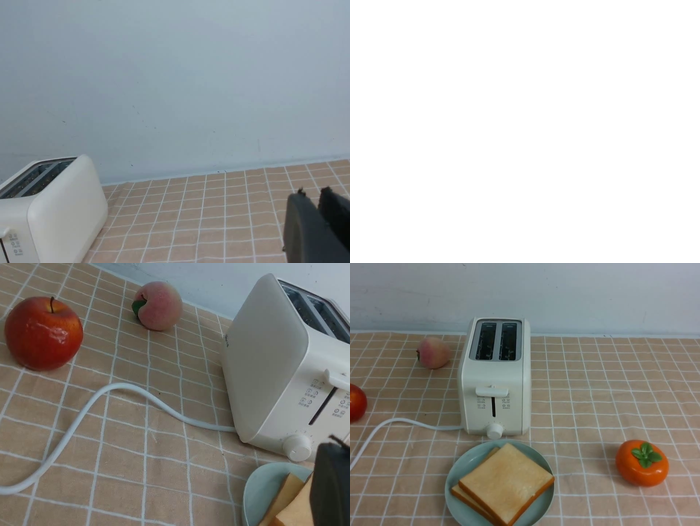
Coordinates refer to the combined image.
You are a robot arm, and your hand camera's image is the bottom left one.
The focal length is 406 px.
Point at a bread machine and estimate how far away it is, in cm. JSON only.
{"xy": [291, 381], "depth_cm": 41.8}
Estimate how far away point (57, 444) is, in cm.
38.4
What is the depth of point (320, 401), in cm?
43.5
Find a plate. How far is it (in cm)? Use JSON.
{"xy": [262, 487], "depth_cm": 44.3}
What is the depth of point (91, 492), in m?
0.366
